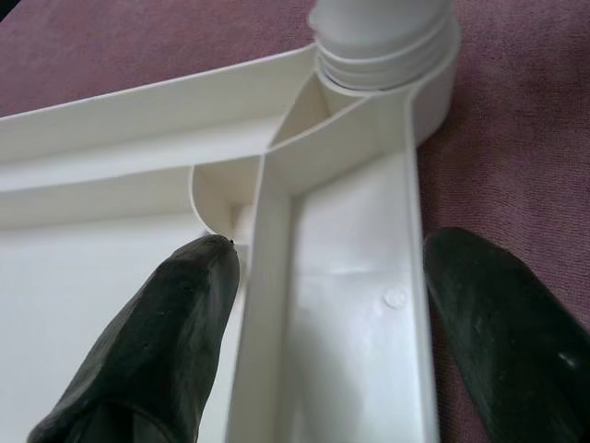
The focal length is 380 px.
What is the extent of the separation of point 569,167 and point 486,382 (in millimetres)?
119

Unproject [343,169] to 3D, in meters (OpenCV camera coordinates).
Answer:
(0.020, -0.021, 0.169)

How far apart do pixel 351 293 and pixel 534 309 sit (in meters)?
0.086

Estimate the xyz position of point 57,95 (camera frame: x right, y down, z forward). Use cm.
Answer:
(-21.1, -10.6, 32.6)

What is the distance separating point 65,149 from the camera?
237 mm

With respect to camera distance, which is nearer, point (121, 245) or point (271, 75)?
point (271, 75)

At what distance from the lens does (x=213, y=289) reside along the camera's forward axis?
78 millimetres

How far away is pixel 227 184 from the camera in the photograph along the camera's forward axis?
16.6 centimetres

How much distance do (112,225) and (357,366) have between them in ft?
0.533

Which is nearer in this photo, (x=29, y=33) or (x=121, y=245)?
(x=121, y=245)

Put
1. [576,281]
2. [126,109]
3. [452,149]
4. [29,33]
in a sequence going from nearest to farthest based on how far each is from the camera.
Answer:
[576,281], [452,149], [126,109], [29,33]

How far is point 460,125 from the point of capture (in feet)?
0.569

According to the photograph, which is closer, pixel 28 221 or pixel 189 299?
pixel 189 299

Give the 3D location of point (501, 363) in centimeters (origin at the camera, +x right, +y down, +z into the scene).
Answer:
(3.5, 2.5, 6.5)

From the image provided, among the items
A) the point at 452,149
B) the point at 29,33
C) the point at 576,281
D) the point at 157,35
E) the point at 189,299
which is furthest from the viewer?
the point at 29,33

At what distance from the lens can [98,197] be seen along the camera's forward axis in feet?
0.677

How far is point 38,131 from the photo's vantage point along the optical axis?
8.97 inches

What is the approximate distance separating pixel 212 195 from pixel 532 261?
0.132 metres

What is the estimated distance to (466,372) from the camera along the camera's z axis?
0.251 ft

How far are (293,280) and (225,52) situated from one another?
193 mm

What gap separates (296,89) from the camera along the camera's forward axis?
175mm

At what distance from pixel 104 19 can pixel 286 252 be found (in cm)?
33.7

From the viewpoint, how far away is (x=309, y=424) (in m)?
0.131
